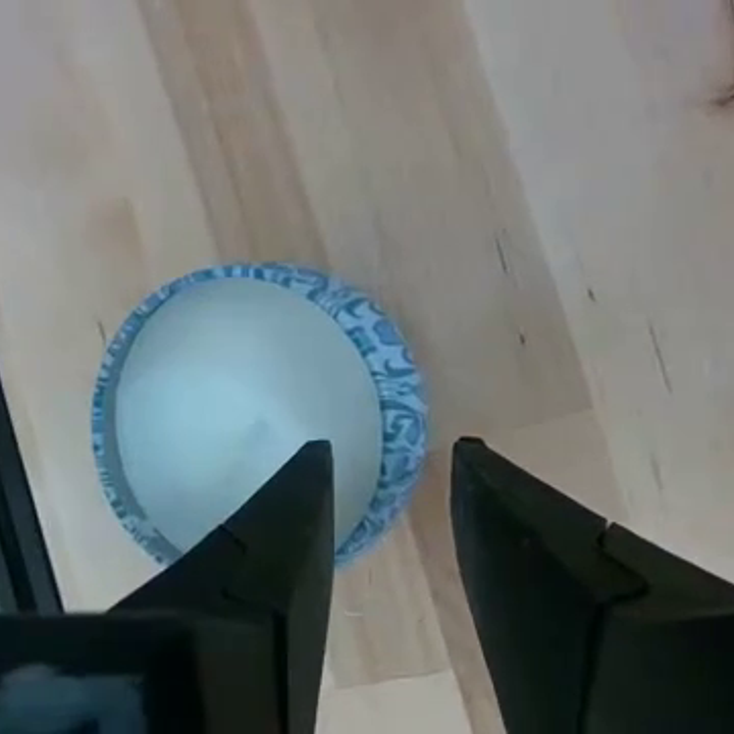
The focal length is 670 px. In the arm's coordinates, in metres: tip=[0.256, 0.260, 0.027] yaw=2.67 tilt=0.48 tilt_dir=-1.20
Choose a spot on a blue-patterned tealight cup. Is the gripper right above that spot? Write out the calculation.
Blue-patterned tealight cup: at (255, 416)
Spot straight below the gripper: (414, 473)
Error right in the picture ≈ -0.030 m
Error up in the picture ≈ 0.008 m
Picture right, in the arm's axes = (cos(yaw), sin(yaw)) = (cos(2.67), sin(2.67)) = (-0.891, 0.454)
Picture up, in the arm's axes = (-sin(yaw), cos(yaw)) = (-0.454, -0.891)
Move = error right · picture right + error up · picture up = -0.030 · (-0.891, 0.454) + 0.008 · (-0.454, -0.891) = (0.023, -0.021) m
Target = tip + move = (0.256, 0.260) + (0.023, -0.021) = (0.279, 0.239) m
Distance to move = √(0.023² + (-0.021)²) = 0.031 m
Lined up (within 0.02 m)? 0.031 ≥ 0.02, so no
